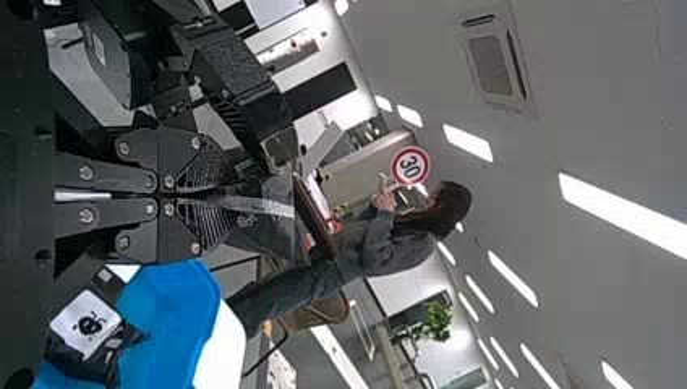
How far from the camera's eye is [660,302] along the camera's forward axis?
2.687 metres

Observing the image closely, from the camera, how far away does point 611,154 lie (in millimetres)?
2404

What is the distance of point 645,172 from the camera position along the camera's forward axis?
7.256 feet

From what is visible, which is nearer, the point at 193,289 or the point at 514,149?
the point at 193,289

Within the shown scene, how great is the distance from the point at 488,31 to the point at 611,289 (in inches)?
100.82

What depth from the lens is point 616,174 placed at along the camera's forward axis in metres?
2.439

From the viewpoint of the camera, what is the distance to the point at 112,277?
1.526 ft

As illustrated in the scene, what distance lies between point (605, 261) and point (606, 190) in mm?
872

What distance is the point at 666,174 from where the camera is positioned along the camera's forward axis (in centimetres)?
208.0

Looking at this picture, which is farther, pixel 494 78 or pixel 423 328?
pixel 423 328

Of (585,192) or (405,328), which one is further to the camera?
(405,328)

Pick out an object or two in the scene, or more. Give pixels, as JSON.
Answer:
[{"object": "black packet", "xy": [266, 211]}]

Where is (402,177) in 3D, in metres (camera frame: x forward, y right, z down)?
(4.036, 0.620, -0.179)

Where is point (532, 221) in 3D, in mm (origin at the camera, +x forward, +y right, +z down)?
(3873, 2033, 311)

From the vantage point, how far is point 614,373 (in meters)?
3.670

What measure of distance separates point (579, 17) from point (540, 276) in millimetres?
3140

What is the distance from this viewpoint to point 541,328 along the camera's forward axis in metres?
4.884

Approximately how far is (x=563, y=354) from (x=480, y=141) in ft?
10.102
